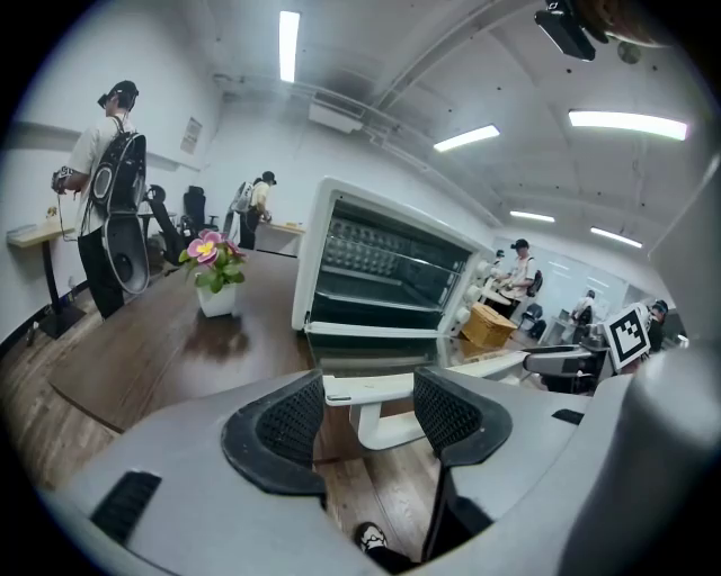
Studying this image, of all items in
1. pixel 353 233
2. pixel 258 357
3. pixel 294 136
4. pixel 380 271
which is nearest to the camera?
pixel 258 357

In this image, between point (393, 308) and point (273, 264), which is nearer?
point (393, 308)

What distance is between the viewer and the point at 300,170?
2839 millimetres

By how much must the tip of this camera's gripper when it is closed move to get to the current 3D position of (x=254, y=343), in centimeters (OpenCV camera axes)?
(-19.3, 4.1, 13.5)

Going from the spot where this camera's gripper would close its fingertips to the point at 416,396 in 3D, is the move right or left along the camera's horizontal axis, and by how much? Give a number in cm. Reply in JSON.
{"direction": "right", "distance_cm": 2.1}

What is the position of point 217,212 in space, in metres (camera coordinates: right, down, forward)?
(-2.933, -1.480, 2.590)

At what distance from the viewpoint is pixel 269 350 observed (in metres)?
0.24

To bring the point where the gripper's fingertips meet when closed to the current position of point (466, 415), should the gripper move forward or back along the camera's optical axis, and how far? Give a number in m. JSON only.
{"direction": "back", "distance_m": 0.061}

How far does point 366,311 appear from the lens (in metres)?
0.34

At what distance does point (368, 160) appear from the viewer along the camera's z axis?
10.296ft

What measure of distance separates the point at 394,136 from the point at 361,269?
3770mm

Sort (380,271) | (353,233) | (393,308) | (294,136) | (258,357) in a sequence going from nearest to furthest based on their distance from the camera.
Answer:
(258,357) < (393,308) < (353,233) < (380,271) < (294,136)

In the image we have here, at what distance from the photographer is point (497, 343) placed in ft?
1.46

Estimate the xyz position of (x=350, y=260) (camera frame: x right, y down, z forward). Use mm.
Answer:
(-47, -80, 517)

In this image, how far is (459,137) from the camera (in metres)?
1.89

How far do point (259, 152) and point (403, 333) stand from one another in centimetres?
399.4

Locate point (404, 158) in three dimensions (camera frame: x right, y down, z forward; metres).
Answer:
(0.820, -2.743, 3.084)

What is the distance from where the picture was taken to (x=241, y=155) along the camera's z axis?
234.2 centimetres

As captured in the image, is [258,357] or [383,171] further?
[383,171]

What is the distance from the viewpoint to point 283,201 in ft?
9.74

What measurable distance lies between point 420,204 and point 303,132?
3.05 metres

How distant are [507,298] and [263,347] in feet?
9.71

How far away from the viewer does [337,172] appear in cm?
307.0

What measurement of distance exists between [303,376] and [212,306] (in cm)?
29.2

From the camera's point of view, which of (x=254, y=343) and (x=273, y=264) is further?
(x=273, y=264)

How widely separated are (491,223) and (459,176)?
2.23 m

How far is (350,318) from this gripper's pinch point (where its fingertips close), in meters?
0.23
